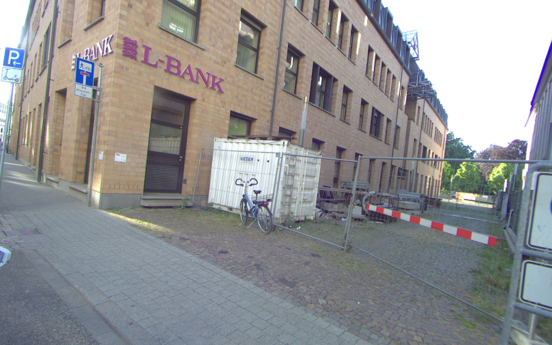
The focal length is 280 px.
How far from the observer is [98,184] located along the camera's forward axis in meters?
7.76

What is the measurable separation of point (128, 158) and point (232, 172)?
2993 millimetres

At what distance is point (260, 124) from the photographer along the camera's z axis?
12.0m

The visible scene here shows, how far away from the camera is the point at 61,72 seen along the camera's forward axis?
35.0 feet

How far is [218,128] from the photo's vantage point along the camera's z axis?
34.0 ft

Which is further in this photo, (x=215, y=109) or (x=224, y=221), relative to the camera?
(x=215, y=109)

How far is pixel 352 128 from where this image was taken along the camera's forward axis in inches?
757

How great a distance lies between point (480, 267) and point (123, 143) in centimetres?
922

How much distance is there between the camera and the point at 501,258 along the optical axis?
6.73m

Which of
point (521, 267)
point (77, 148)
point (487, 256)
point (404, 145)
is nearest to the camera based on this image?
point (521, 267)

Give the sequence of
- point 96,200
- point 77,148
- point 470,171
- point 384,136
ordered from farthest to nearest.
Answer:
point 470,171, point 384,136, point 77,148, point 96,200

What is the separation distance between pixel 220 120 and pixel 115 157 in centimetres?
382

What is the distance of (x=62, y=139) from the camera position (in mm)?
11398

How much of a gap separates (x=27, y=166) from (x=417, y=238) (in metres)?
22.3

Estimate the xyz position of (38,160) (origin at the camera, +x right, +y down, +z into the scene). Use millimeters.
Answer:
(-11598, -934, 13795)

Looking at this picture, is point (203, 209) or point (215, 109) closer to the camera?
point (203, 209)

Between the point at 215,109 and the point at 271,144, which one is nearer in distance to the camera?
the point at 271,144

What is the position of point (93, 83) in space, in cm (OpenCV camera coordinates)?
(-494, -250, 762)

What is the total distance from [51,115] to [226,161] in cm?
798

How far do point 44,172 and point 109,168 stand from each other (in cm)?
666

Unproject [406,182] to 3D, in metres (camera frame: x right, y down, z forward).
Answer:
(14.95, 0.23, 32.74)

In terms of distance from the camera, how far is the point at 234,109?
10852 mm

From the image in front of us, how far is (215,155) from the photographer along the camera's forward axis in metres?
9.62
